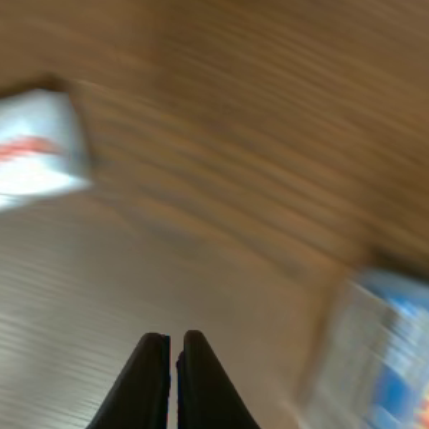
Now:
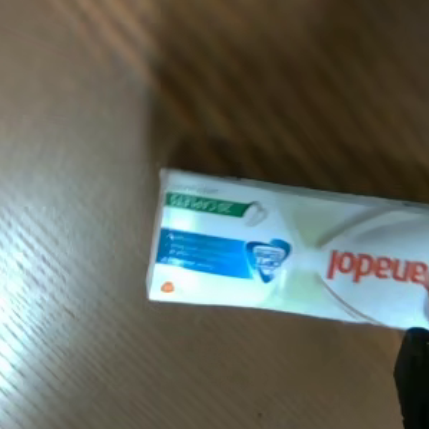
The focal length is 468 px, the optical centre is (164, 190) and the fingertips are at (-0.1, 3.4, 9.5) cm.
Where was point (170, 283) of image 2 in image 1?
out of view
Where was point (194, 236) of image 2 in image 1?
out of view
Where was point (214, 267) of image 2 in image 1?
out of view
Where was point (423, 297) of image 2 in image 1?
[56, 160]
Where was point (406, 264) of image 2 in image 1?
[16, 142]
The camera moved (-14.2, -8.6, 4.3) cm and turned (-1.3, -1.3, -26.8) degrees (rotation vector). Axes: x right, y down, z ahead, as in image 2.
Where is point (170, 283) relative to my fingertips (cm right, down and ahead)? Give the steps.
In image 1: out of view, so can't triangulate
Estimated depth ≈ 17.9 cm
Right of the camera = (x - centre x) · depth / focal length = (170 - 164) · 17.9 / 468 = 0.2 cm
Down from the camera = (y - centre y) · depth / focal length = (283 - 190) · 17.9 / 468 = 3.6 cm
From the fingertips = (right, down, depth) - fingertips = (0.2, 3.6, 17.9) - (-0.1, 3.4, 9.5) = (0.3, 0.2, 8.4) cm
Would closing now pinch that exact spot? no
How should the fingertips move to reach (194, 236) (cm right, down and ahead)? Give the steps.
In image 1: out of view, so can't triangulate
Estimated depth ≈ 17.5 cm
Right of the camera = (x - centre x) · depth / focal length = (194 - 164) · 17.5 / 468 = 1.1 cm
Down from the camera = (y - centre y) · depth / focal length = (236 - 190) · 17.5 / 468 = 1.7 cm
From the fingertips = (right, down, depth) - fingertips = (1.1, 1.7, 17.5) - (-0.1, 3.4, 9.5) = (1.2, -1.7, 8.0) cm
Would closing now pinch that exact spot? no
